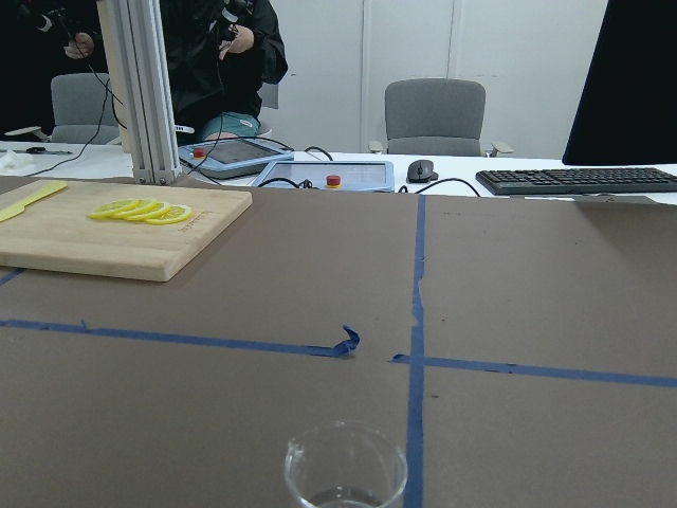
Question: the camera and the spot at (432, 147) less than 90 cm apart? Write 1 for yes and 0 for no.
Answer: 0

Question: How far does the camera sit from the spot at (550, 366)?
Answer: approx. 35.3 cm

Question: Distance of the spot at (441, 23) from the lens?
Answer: approx. 234.4 cm

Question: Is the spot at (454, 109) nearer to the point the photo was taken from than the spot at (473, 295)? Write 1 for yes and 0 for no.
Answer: 0

